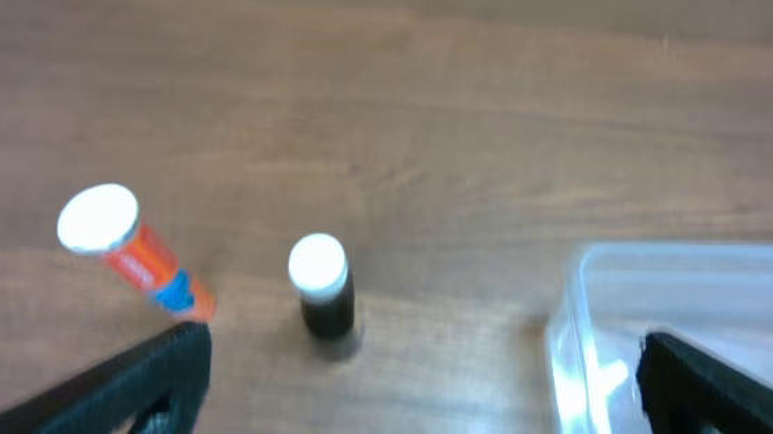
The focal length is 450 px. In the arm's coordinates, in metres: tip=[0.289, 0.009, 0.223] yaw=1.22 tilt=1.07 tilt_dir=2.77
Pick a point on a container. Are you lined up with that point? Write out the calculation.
Container: pixel (764, 303)
Spot straight below the gripper: below the image
Gap right in the image ≈ 0.259 m
Gap up in the image ≈ 0.092 m
Image right, in the arm's axes = (cos(yaw), sin(yaw)) = (cos(1.22), sin(1.22)) = (0.344, 0.939)
Image up, in the arm's axes = (-sin(yaw), cos(yaw)) = (-0.939, 0.344)
Move = gap right × image right + gap up × image up = 0.259 × (0.344, 0.939) + 0.092 × (-0.939, 0.344) = (0.003, 0.275) m
New position = tip + move = (0.289, 0.009) + (0.003, 0.275) = (0.292, 0.284) m
Distance to move = √(0.003² + 0.275²) = 0.275 m
Lined up (within 0.02 m)? 0.275 ≥ 0.02, so no
